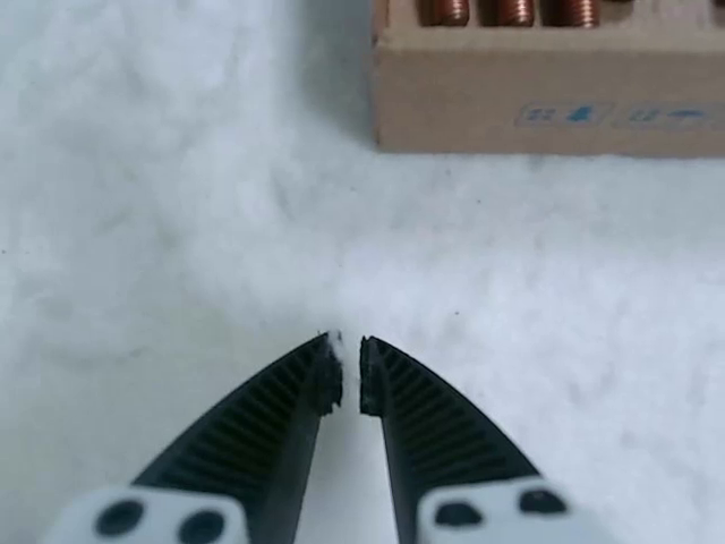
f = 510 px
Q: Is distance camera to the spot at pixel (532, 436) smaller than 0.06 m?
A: no
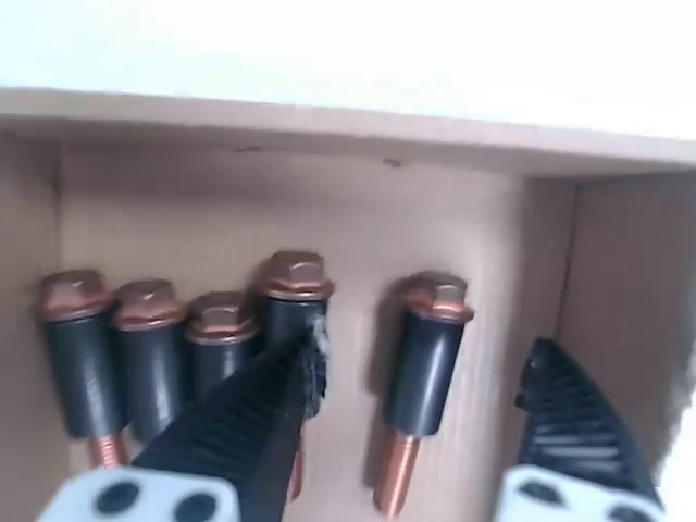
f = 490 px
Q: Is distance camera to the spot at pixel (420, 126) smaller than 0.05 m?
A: no
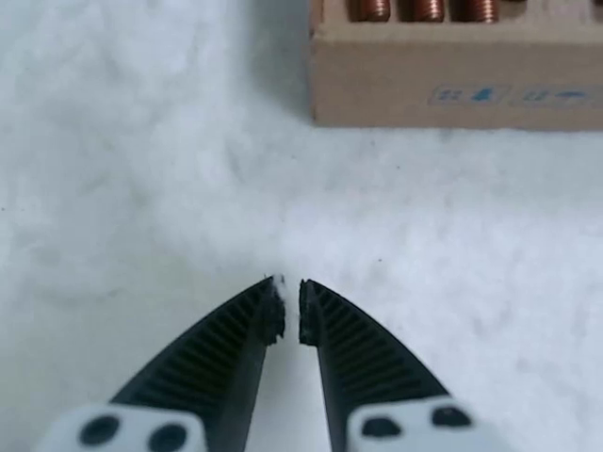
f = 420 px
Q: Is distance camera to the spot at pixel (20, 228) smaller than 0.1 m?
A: no
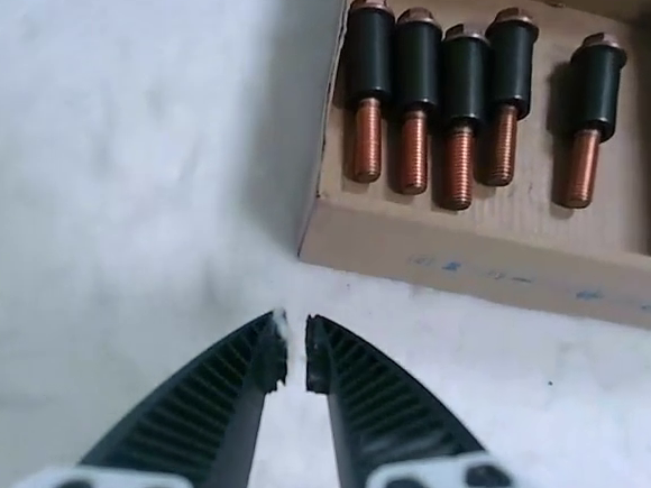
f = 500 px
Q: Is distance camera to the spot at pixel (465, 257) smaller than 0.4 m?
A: yes
